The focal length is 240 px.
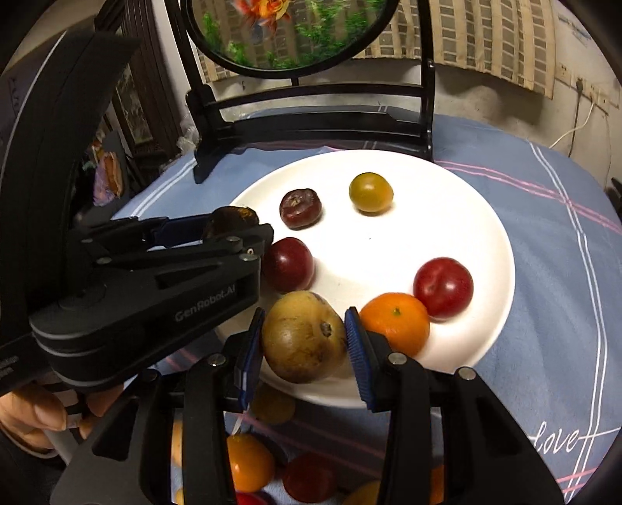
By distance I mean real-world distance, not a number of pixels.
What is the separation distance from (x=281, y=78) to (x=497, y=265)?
322 mm

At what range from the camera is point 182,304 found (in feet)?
0.202

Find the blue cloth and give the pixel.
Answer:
(544, 241)

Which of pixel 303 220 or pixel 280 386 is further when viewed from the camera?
pixel 303 220

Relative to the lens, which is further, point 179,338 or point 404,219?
point 404,219

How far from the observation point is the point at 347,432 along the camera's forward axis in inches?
4.54

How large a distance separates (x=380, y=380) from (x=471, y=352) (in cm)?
7.8

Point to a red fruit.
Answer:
(309, 477)

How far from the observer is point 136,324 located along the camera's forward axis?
0.047 metres

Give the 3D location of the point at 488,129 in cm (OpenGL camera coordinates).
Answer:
(33.0, 22.7, -29.8)

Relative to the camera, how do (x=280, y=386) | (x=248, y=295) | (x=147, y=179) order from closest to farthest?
(x=248, y=295)
(x=280, y=386)
(x=147, y=179)

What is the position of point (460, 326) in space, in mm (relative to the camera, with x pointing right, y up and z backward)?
(102, -49, -130)

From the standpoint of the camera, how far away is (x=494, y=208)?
19.5cm

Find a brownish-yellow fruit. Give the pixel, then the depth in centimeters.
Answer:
[305,336], 9.2 centimeters

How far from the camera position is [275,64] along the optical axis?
0.241 metres

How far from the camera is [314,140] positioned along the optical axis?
351 millimetres

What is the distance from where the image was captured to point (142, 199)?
0.332 m

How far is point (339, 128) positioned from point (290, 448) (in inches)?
13.68

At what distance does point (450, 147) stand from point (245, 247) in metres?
0.324

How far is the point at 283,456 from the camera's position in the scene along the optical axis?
109mm
